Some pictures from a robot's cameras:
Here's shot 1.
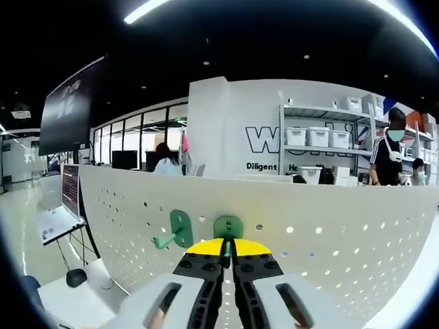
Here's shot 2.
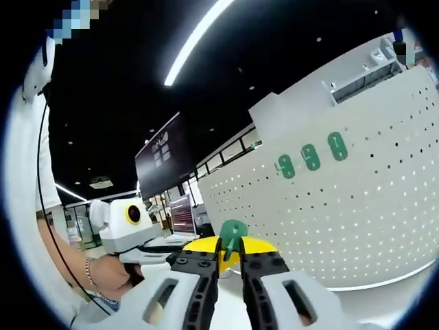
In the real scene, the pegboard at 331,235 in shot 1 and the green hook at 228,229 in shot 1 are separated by 0.1 meters, point to point.
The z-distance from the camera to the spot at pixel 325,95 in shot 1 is 2.0 meters.
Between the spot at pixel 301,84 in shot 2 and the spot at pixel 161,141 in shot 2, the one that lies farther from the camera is the spot at pixel 301,84 in shot 2.
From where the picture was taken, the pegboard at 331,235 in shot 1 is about 0.1 meters away.
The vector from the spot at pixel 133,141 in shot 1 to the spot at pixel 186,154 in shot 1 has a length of 2.5 meters.
